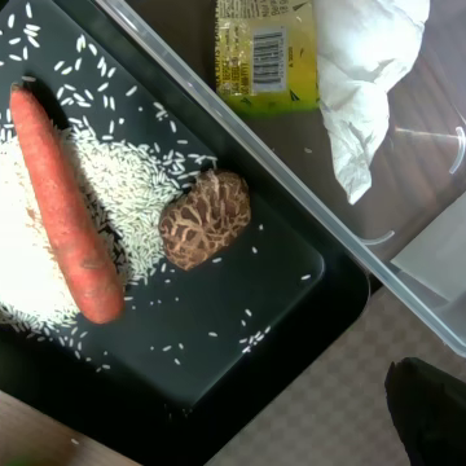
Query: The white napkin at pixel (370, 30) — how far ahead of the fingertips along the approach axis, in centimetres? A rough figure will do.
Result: Roughly 17 centimetres.
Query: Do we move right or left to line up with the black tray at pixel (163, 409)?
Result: Should be left.
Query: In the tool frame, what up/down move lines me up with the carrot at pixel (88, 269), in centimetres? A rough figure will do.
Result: In the gripper's frame, the vertical correction needed to align with the carrot at pixel (88, 269) is 5 centimetres down.
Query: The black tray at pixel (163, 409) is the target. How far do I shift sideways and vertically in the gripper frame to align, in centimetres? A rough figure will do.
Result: It's 2 centimetres to the left and 18 centimetres down.
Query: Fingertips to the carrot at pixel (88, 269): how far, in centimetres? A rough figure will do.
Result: The carrot at pixel (88, 269) is 15 centimetres away.
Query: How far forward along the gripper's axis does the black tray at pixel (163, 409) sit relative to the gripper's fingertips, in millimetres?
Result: That'd be 150 millimetres.
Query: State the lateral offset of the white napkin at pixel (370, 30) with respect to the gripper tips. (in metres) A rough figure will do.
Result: 0.09 metres to the right, approximately.
